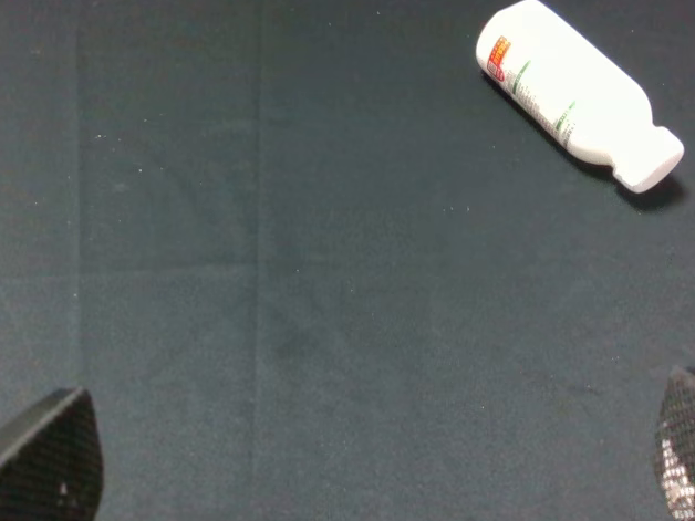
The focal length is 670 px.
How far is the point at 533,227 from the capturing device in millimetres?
429

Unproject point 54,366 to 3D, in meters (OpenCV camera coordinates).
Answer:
(-0.159, 0.058, 0.369)

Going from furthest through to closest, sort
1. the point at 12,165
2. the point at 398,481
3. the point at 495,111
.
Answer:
the point at 495,111 → the point at 12,165 → the point at 398,481

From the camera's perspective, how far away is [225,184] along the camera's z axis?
436mm

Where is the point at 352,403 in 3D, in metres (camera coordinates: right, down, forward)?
(0.003, 0.077, 0.365)

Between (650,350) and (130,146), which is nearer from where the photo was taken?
(650,350)

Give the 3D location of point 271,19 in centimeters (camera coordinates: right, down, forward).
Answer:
(-5.8, -18.4, 51.6)

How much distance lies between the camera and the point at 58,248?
40.7 cm

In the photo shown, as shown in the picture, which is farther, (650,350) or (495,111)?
(495,111)

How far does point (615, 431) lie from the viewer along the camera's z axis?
363 mm

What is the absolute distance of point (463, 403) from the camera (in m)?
0.368

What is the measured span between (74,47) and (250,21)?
0.424 feet

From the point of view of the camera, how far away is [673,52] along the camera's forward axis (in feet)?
1.697

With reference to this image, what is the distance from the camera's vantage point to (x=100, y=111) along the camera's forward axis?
0.462 m

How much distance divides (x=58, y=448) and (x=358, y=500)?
0.258 meters

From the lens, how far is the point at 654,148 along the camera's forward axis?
41.7 centimetres

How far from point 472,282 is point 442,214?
0.170 feet

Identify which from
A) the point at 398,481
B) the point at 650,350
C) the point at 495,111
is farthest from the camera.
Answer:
the point at 495,111

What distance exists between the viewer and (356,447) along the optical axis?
0.353 metres

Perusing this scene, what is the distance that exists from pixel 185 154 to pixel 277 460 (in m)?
0.212

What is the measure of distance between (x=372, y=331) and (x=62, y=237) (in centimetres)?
19.6

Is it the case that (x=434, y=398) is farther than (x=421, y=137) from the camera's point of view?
No

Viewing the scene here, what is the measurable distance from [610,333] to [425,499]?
146 mm
